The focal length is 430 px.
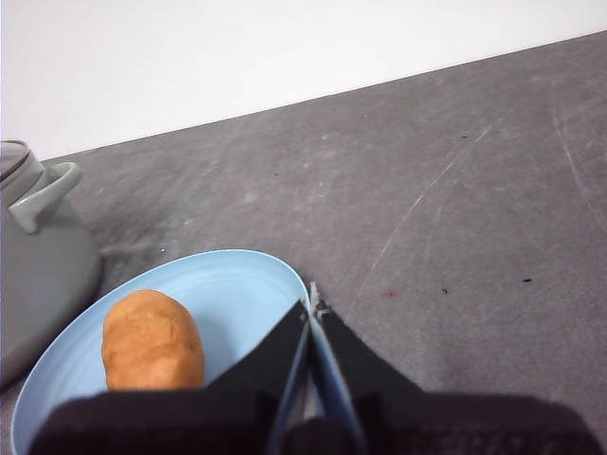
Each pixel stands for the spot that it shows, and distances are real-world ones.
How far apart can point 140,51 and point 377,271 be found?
25.29 inches

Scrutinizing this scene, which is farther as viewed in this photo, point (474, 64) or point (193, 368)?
point (474, 64)

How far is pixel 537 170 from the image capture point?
0.392 meters

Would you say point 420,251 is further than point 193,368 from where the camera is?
Yes

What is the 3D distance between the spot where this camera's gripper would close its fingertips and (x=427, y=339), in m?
0.159

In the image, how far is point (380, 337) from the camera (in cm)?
27.8

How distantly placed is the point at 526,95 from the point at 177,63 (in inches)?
22.18

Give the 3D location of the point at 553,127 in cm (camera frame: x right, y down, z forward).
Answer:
(25.4, -10.4, 45.0)

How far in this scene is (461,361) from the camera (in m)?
0.248

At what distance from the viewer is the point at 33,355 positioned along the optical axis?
0.319 metres

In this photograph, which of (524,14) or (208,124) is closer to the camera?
(524,14)

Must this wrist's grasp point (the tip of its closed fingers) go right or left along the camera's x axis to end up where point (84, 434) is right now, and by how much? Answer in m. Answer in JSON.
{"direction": "left", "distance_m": 0.027}

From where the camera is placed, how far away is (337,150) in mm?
548

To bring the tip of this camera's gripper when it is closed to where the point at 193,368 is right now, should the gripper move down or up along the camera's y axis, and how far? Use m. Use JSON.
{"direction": "down", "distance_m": 0.056}

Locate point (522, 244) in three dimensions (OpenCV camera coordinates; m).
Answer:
(0.155, 0.013, 0.316)

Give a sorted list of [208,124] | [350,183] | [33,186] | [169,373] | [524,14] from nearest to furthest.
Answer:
[169,373] → [33,186] → [350,183] → [524,14] → [208,124]

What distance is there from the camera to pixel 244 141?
0.667m

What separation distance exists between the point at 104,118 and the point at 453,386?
0.814 meters

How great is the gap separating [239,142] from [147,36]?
0.872ft

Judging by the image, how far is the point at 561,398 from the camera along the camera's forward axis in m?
0.217

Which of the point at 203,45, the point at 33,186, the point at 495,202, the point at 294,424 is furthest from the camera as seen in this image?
the point at 203,45

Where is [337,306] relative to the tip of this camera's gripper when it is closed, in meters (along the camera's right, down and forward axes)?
(0.019, 0.033, 0.178)

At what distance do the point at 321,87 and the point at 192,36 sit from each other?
234 millimetres

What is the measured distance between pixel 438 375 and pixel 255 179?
0.357 metres

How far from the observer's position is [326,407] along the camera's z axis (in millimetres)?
100

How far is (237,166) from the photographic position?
0.590m

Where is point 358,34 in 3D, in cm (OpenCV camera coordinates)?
(7.8, -31.4, 70.3)
